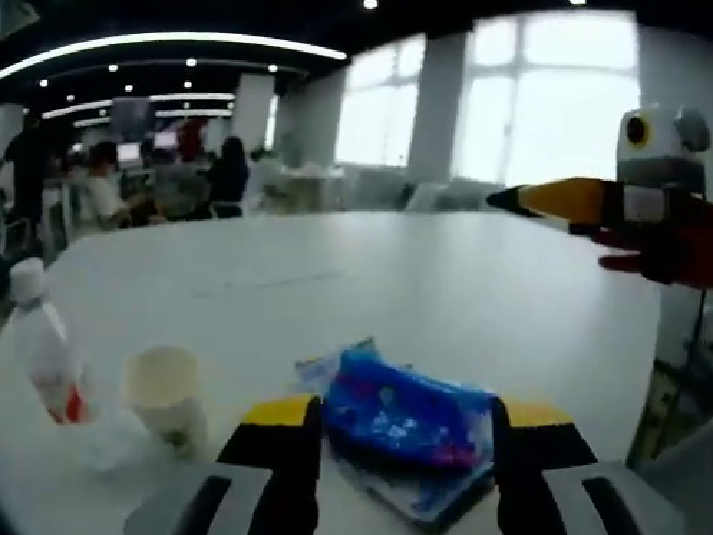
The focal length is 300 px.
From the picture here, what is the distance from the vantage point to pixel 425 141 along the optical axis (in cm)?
300.7

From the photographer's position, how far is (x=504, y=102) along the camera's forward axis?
2.230 m

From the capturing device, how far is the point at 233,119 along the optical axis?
4.829m

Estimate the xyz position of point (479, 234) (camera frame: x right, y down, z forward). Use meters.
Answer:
(0.492, -0.135, 1.147)

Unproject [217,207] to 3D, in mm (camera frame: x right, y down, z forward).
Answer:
(-1213, -510, 2399)

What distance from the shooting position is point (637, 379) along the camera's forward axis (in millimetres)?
287

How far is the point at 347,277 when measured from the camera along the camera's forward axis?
60.8 cm

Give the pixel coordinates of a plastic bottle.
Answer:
(45, 362)

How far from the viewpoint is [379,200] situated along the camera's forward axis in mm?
2692

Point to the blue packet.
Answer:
[406, 419]

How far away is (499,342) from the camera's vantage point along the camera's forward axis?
0.408 metres

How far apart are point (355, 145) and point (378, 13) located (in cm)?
191.7

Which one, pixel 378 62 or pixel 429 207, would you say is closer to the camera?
pixel 429 207

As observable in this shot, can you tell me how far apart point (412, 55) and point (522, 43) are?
1454mm

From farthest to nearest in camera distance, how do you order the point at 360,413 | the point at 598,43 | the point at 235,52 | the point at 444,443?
the point at 235,52 → the point at 598,43 → the point at 360,413 → the point at 444,443

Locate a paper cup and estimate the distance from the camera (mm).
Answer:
[165, 393], 171 mm

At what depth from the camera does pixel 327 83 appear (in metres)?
4.493

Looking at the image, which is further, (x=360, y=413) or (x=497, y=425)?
(x=360, y=413)

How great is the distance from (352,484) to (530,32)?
3207 millimetres

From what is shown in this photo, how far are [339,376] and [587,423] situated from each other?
11.11 inches
